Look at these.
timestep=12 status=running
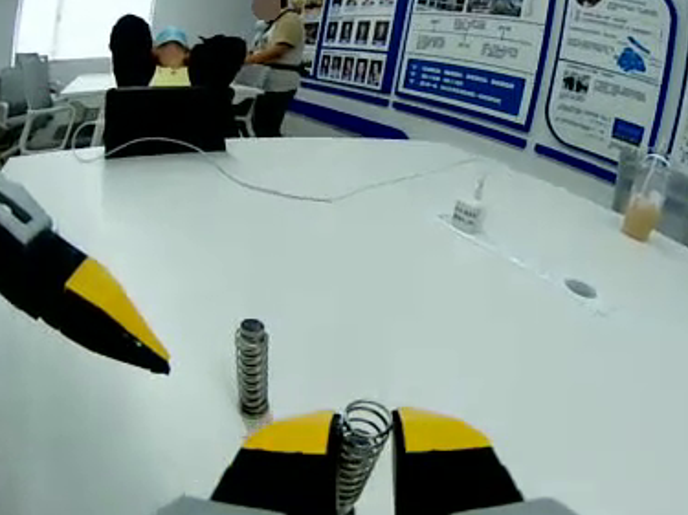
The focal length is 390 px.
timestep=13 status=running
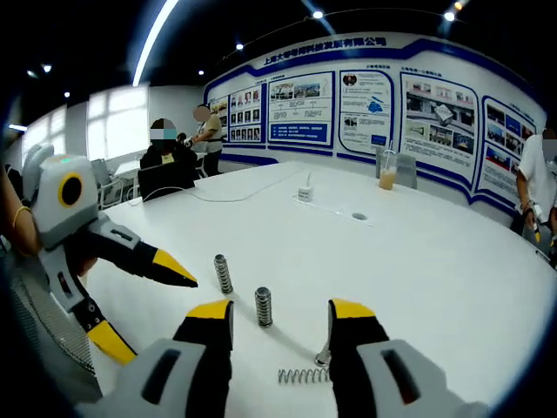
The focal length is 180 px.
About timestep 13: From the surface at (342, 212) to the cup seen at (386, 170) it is 15.9 in.
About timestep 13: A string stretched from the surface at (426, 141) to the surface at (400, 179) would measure 24.5 in.
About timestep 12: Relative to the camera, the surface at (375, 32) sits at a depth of 111.3 in.
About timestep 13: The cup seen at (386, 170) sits 26.9 in from the camera.
